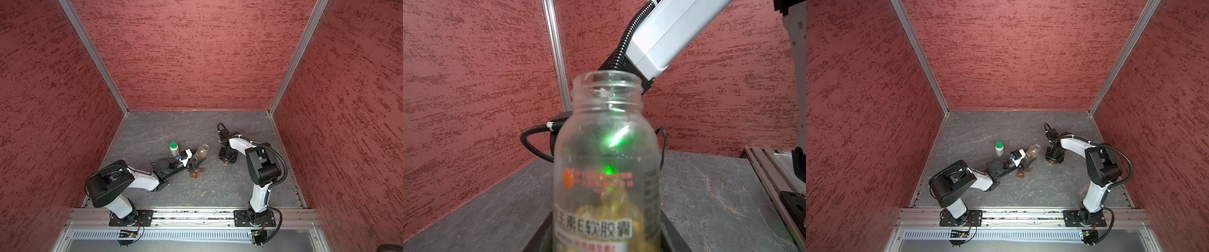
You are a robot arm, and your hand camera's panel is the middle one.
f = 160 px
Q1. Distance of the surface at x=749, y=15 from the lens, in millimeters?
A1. About 430 mm from the camera.

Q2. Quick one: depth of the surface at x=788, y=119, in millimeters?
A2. Around 461 mm.

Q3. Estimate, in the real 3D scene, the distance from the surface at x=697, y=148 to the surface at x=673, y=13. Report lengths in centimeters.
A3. Straight line: 55.2 cm.

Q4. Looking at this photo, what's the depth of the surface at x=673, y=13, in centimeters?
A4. The surface at x=673, y=13 sits about 16.7 cm away.

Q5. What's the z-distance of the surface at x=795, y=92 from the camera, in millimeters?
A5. It's 437 mm away.

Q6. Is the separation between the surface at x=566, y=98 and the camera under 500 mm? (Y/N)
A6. N

